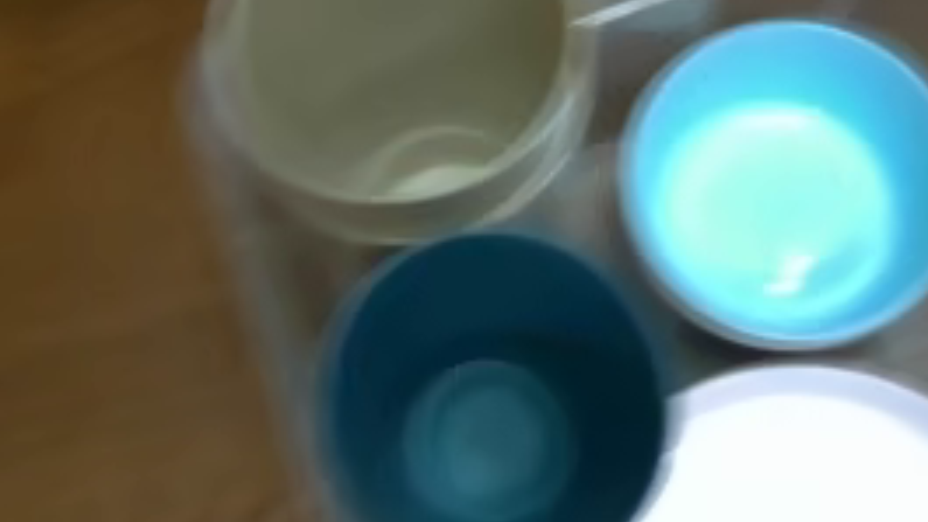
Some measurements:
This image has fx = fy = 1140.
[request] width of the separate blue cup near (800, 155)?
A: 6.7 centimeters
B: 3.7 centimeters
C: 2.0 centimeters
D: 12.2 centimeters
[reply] D: 12.2 centimeters
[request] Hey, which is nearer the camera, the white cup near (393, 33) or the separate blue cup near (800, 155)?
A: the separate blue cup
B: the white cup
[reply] B: the white cup
